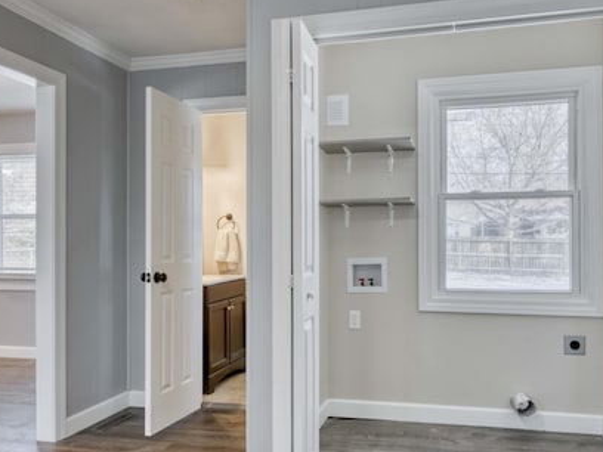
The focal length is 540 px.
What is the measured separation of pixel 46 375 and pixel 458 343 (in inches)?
102

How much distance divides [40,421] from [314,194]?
7.56 feet

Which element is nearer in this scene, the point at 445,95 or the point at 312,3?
the point at 312,3

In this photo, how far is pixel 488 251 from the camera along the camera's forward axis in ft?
11.6

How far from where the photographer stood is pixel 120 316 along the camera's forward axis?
4.05 m

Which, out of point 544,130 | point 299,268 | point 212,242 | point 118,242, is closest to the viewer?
point 299,268

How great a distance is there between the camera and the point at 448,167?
3590 millimetres

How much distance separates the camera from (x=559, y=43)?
338cm

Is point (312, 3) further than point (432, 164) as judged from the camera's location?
No

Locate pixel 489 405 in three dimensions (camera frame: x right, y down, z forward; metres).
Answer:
(1.22, 1.16, 3.42)

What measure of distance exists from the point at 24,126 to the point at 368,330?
15.0 ft

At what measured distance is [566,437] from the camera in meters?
3.18

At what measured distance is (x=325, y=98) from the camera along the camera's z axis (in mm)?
3755

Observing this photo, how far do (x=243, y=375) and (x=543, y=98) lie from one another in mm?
3367

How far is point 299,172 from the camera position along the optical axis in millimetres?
2283

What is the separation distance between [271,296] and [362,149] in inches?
56.4

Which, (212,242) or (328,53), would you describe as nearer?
(328,53)

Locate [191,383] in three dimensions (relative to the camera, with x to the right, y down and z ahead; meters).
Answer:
(-0.77, 1.11, 3.86)

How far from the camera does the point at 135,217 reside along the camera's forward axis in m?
4.13

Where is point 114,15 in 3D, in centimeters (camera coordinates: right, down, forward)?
(-112, -126, 339)

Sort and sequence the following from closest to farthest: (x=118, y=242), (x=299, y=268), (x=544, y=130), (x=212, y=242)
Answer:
1. (x=299, y=268)
2. (x=544, y=130)
3. (x=118, y=242)
4. (x=212, y=242)

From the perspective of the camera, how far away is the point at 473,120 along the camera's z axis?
356cm

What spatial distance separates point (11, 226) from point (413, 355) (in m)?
4.67
